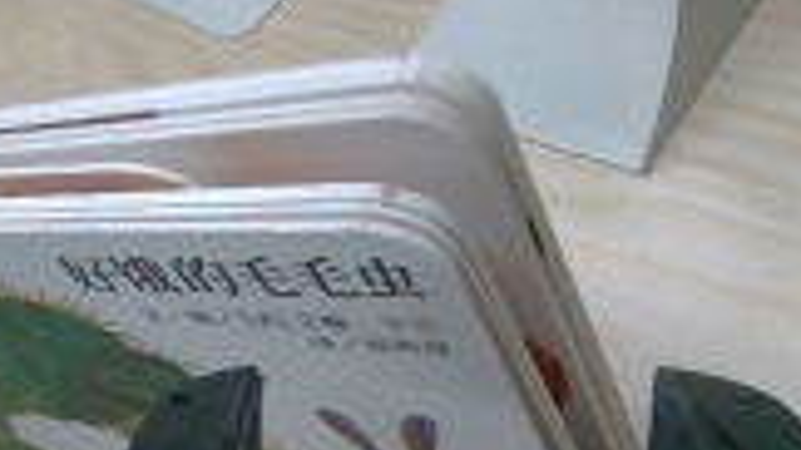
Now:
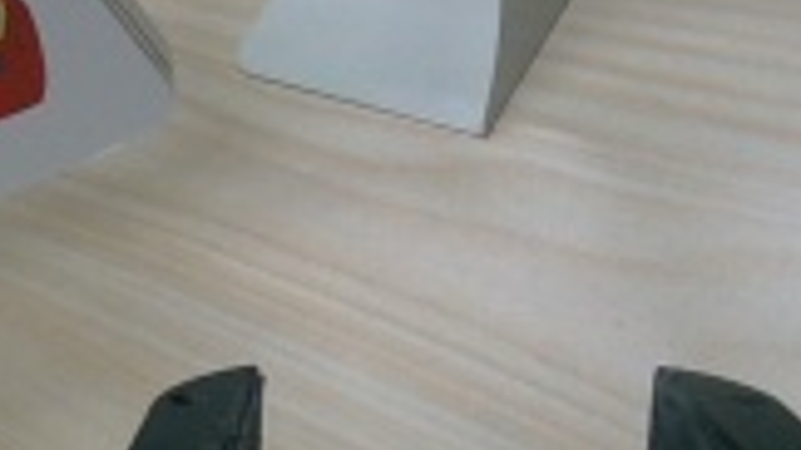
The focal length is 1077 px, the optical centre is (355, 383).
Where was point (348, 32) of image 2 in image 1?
[505, 67]
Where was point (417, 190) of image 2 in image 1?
[575, 222]
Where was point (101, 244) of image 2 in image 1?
hidden
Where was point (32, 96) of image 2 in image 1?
moved
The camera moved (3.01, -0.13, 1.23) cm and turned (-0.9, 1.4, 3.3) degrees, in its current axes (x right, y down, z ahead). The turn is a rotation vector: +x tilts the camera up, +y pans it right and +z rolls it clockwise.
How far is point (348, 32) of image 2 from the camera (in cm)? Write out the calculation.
In image 1: (505, 67)
Lens distortion: small
Without the rotation = (505, 67) rotated by (0.9, -1.4, -3.3) degrees = (460, 42)
Parallax in x = 460 − 348 = 112 px
Pixels from centre = 460 − 355 = 105 px
Depth = (focal length × move right − pixels from centre × move ahead) / parallax = (1077 × 3.01 − 105 × 1.23) / 112 = (3241.77 − 129.15) / 112 = 3112.62 / 112 = 27.8 cm
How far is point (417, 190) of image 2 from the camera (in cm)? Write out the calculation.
In image 1: (575, 222)
Lens distortion: small
Without the rotation = (575, 222) rotated by (0.9, -1.4, -3.3) degrees = (538, 194)
Parallax in x = 538 − 417 = 121 px
Pixels from centre = 538 − 355 = 183 px
Depth = (focal length × move right − pixels from centre × move ahead) / parallax = (1077 × 3.01 − 183 × 1.23) / 121 = (3241.77 − 225.09) / 121 = 3016.68 / 121 = 24.9 cm
